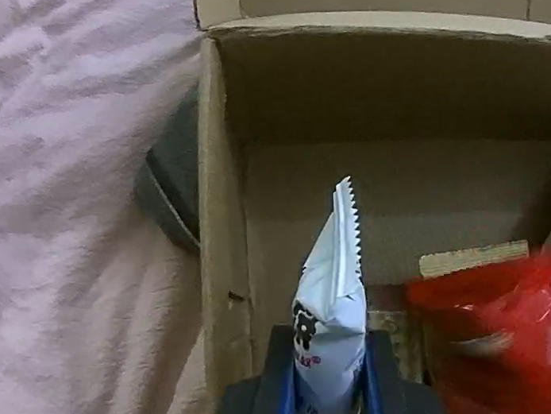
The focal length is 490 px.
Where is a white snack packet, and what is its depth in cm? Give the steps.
Position in the image: (331, 313)
Opposite edges: (292, 359), (364, 365)
Apparent span = √((364 - 292)² + (365 - 359)²) = 72 px
Physical span ≈ 1.5 cm
Depth = focal length · physical span / apparent span = 490 · 1.5 / 72 = 10.2 cm
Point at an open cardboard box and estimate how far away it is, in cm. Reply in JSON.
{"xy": [482, 91], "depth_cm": 19.4}
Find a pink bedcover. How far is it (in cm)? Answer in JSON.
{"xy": [69, 106], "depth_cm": 28.1}
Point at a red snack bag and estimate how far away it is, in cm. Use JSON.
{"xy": [522, 346], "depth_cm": 16.2}
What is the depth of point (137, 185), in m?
0.264
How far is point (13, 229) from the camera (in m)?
0.249
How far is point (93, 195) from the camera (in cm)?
26.2
